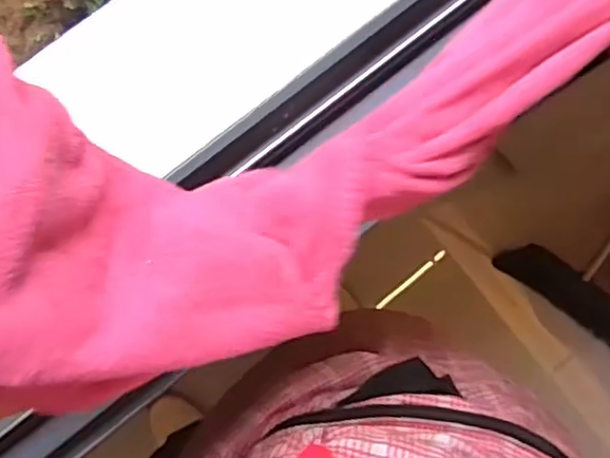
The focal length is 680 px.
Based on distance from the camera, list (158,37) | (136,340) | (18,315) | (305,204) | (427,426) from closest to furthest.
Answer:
(18,315), (136,340), (305,204), (427,426), (158,37)

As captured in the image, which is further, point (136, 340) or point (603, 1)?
point (603, 1)

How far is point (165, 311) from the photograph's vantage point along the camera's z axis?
0.217 meters

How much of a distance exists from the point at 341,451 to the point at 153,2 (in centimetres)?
28.4

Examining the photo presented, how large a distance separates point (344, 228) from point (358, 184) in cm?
1.7

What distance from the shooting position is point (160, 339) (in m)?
0.214

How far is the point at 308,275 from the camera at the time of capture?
0.253 metres

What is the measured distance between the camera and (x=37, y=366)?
18.7 cm

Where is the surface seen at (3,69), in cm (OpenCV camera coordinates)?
(-9.3, -4.9, 20.1)

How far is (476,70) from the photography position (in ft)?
0.869

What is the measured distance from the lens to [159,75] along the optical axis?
16.97 inches

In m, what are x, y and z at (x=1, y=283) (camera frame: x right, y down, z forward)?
(-0.080, 0.014, 0.178)

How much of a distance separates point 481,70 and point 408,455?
16.9cm

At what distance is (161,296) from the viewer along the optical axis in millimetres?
218

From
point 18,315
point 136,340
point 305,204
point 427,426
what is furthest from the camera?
point 427,426

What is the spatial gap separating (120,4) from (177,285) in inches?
10.16

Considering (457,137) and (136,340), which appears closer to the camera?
(136,340)

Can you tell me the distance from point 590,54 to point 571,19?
1.9 centimetres

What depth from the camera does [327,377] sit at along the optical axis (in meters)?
0.445

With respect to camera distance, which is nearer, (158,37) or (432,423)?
(432,423)

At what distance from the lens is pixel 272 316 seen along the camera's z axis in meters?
0.238

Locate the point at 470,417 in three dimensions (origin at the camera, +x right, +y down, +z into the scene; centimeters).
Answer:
(8.7, 9.9, 38.3)
